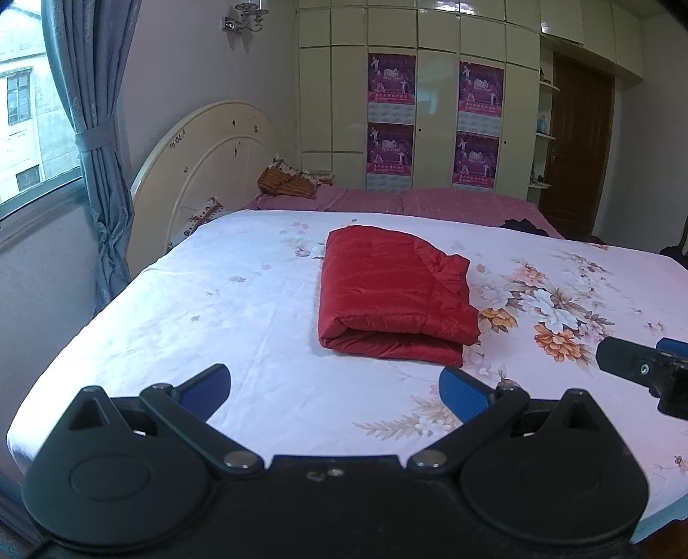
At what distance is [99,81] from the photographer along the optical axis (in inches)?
26.18

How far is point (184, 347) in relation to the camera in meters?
0.454

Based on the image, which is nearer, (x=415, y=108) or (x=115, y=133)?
(x=115, y=133)

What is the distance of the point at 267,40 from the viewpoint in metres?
1.657

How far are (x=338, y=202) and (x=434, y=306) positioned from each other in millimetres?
1614

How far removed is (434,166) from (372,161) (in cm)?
51.7

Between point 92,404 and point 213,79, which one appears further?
point 213,79

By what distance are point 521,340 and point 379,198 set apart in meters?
1.692

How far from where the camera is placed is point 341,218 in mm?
887

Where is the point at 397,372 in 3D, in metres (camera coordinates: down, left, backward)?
(0.110, -0.078, -0.428)

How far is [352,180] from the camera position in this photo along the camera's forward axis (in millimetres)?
2624

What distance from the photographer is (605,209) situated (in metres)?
2.697

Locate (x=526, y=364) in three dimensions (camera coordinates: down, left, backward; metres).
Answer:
(0.114, -0.292, -0.438)

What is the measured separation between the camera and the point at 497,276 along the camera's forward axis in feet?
2.165

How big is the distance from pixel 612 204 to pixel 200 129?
3.927 meters

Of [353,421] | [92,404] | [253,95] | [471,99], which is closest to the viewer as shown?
[92,404]

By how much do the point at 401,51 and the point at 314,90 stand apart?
2.552 feet

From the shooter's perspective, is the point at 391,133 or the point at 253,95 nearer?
the point at 253,95

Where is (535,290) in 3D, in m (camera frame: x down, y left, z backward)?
(-0.002, -0.423, -0.612)

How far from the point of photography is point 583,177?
2.580m

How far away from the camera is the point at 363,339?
44.5cm

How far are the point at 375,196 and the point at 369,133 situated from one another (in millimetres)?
762

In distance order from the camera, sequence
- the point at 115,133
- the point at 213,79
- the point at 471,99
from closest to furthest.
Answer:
the point at 115,133
the point at 213,79
the point at 471,99
